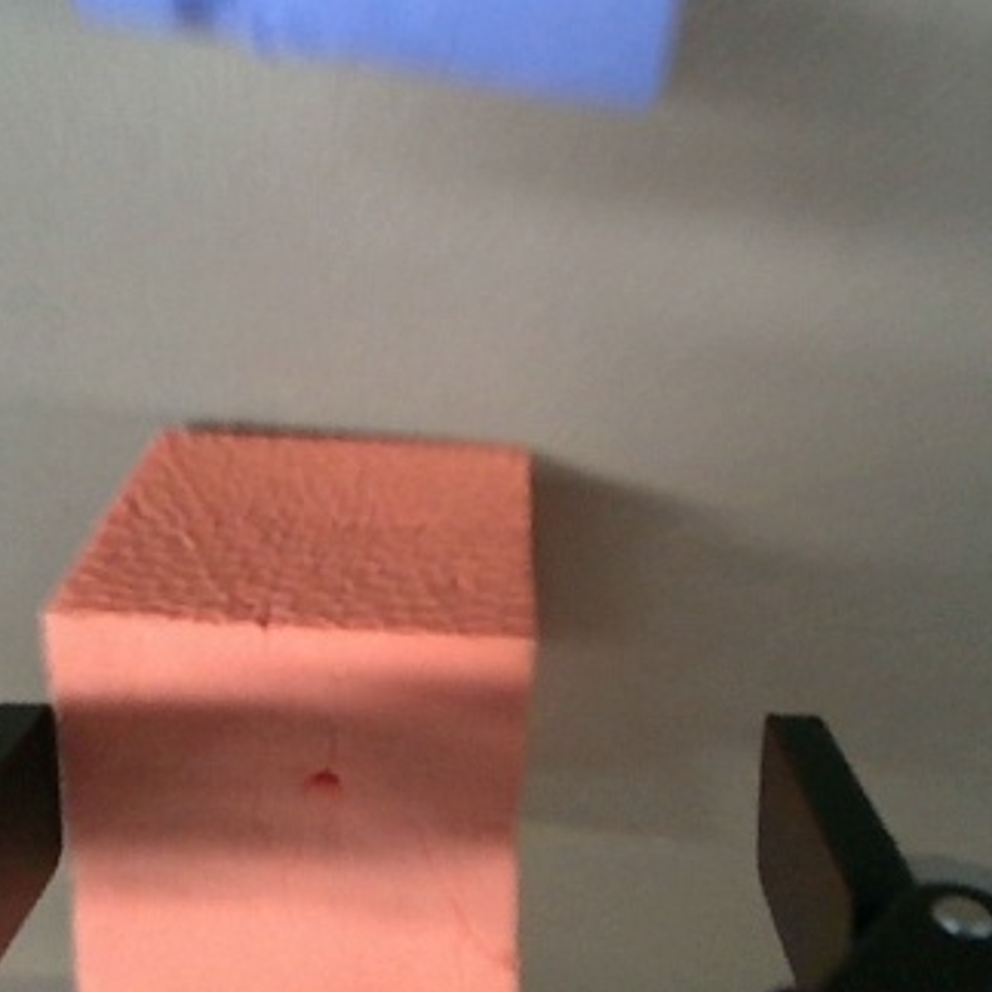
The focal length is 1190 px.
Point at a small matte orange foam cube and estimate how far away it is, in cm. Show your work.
Location: (296, 618)
Endpoints: (64, 738), (524, 745)
Size in the image = √((524 − 64)² + (745 − 738)²) = 460 px
True size ≈ 5.6 cm
Distance from the camera = focal length × true size / size in the image = 1190 × 5.6 / 460 = 14.5 cm
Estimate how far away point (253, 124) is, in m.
0.18
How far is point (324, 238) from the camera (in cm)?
18.8
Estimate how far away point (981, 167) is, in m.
0.17
